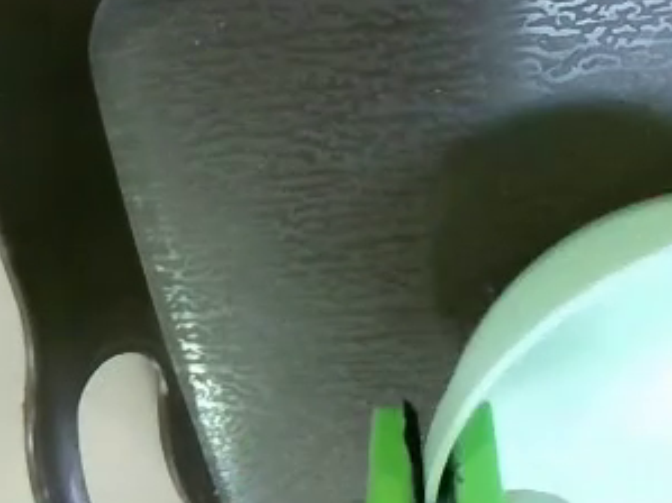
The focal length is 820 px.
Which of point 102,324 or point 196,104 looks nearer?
point 196,104

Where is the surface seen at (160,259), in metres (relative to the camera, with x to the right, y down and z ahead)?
(-0.038, 0.002, 0.176)

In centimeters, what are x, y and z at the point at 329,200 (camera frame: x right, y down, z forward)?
(-0.1, -1.0, 17.1)

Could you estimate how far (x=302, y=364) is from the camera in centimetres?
19.1

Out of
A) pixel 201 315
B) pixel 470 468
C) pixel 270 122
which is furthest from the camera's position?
pixel 201 315

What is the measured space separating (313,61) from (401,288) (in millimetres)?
56

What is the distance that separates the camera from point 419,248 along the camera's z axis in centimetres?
17.7

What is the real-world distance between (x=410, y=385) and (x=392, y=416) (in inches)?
1.29

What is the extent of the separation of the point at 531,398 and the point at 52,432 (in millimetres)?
118

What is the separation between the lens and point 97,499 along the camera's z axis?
21.2 centimetres

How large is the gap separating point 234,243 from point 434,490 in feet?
0.219

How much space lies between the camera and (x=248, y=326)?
185 mm

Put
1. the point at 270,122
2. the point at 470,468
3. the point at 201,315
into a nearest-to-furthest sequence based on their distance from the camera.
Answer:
1. the point at 470,468
2. the point at 270,122
3. the point at 201,315

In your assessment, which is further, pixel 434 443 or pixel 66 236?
pixel 66 236

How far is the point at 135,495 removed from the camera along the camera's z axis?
211mm

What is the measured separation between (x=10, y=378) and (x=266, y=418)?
2.55 inches

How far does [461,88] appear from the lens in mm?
160

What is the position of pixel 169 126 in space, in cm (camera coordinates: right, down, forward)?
(-3.4, -2.5, 16.1)

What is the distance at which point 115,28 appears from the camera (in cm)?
15.0

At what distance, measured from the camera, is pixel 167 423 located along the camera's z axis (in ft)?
0.652

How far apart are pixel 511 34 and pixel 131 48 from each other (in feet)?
0.246

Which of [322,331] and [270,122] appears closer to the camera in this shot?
[270,122]

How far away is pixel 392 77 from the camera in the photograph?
6.22 inches
